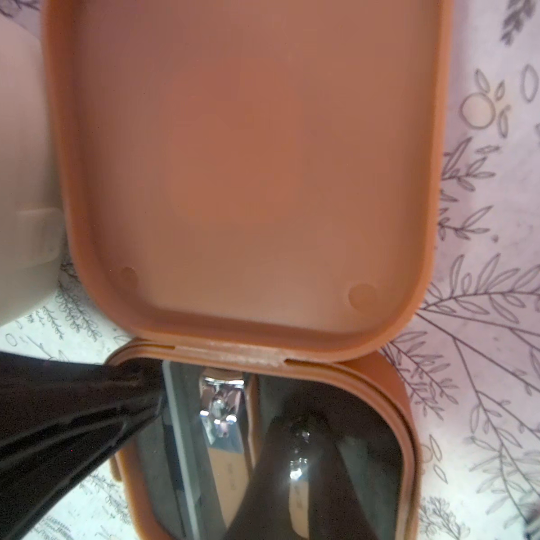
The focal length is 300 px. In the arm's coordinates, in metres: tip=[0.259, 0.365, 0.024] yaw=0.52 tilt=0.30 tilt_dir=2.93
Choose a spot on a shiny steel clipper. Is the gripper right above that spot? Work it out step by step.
Shiny steel clipper: pixel (222, 421)
Going straight down, the gripper lands at: (306, 414)
Gap right in the picture ≈ -0.024 m
Gap up in the picture ≈ 0.004 m
Picture right, in the arm's axes = (cos(yaw), sin(yaw)) = (cos(0.52), sin(0.52)) = (0.868, 0.497)
Picture up, in the arm's axes = (-sin(yaw), cos(yaw)) = (-0.497, 0.868)
Move = gap right × picture right + gap up × picture up = -0.024 × (0.868, 0.497) + 0.004 × (-0.497, 0.868) = (-0.023, -0.008) m
New position = tip + move = (0.259, 0.365) + (-0.023, -0.008) = (0.236, 0.357) m
Length of the move = √((-0.023)² + (-0.008)²) = 0.024 m
Lined up (within 0.02 m)? 0.024 ≥ 0.02, so no
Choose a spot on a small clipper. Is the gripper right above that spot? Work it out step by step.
Small clipper: pixel (299, 507)
Going straight down, the gripper lands at: (306, 414)
Gap right in the picture ≈ -0.001 m
Gap up in the picture ≈ -0.033 m
Picture right, in the arm's axes = (cos(yaw), sin(yaw)) = (cos(0.52), sin(0.52)) = (0.868, 0.497)
Picture up, in the arm's axes = (-sin(yaw), cos(yaw)) = (-0.497, 0.868)
Move = gap right × picture right + gap up × picture up = -0.001 × (0.868, 0.497) + (-0.033) × (-0.497, 0.868) = (0.016, -0.029) m
New position = tip + move = (0.259, 0.365) + (0.016, -0.029) = (0.275, 0.336) m
Length of the move = √(0.016² + (-0.029)²) = 0.033 m
Lined up (within 0.02 m)? 0.033 ≥ 0.02, so no
